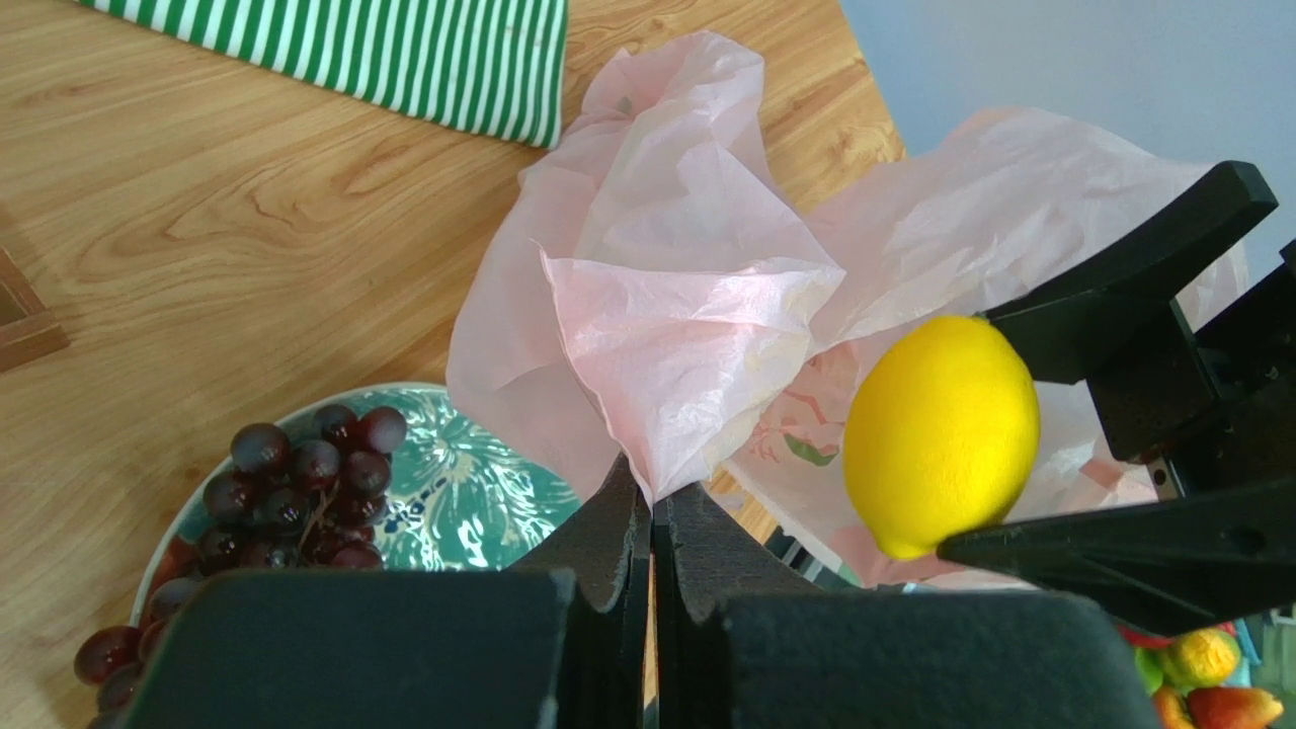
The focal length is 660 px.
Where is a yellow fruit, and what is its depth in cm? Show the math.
Pixel: (1203, 654)
Edges: (1162, 667), (1240, 651)
Span in pixels = √((1240 - 1162)² + (667 - 651)²) = 80 px
True span ≈ 8.4 cm
Distance = focal length · true span / span in pixels = 660 · 8.4 / 80 = 69.3 cm
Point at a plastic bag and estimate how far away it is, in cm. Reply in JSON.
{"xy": [681, 317], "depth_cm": 12.6}
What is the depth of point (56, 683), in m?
0.26
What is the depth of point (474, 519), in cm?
35.7
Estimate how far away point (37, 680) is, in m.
0.25
